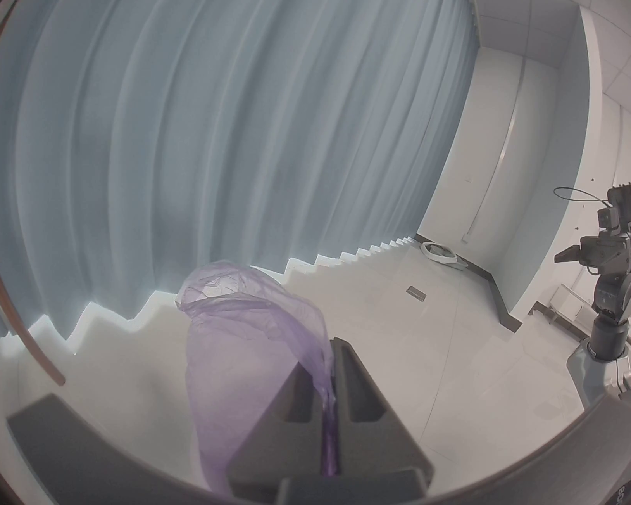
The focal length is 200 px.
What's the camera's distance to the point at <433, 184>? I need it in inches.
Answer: That's 67.7 in.
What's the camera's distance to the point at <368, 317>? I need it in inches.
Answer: That's 30.5 in.
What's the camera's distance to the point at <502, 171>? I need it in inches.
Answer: That's 60.0 in.
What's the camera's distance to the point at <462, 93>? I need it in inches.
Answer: That's 52.3 in.
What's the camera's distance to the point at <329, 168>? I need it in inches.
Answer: That's 30.1 in.
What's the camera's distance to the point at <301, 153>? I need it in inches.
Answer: That's 24.1 in.
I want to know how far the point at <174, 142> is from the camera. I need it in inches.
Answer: The depth is 13.9 in.
